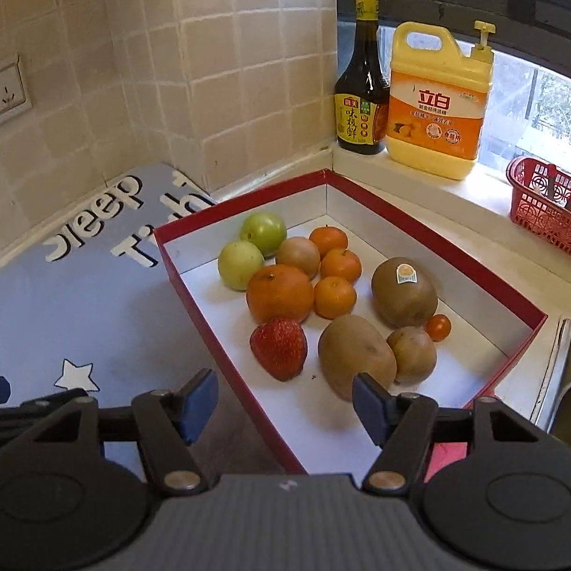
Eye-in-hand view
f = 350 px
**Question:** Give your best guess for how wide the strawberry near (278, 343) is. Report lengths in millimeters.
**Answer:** 41 mm

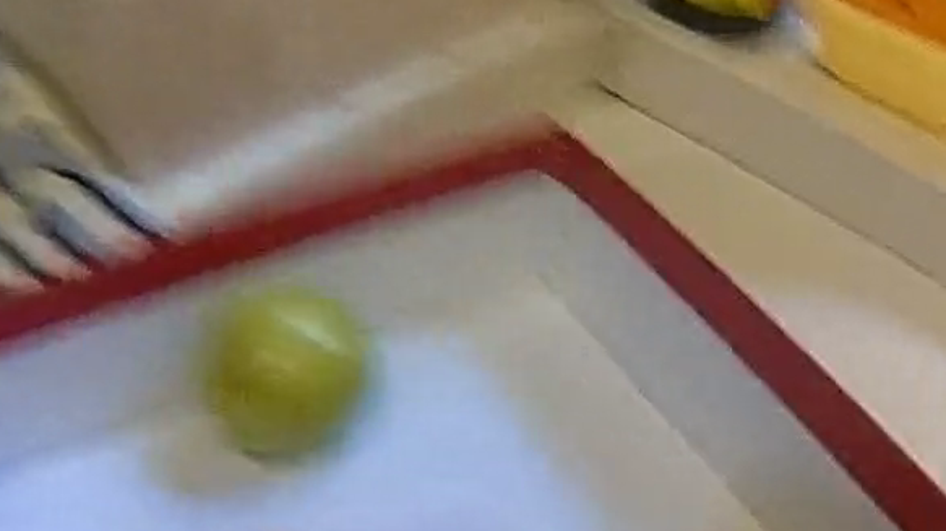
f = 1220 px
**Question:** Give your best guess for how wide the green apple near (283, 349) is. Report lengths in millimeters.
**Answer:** 47 mm

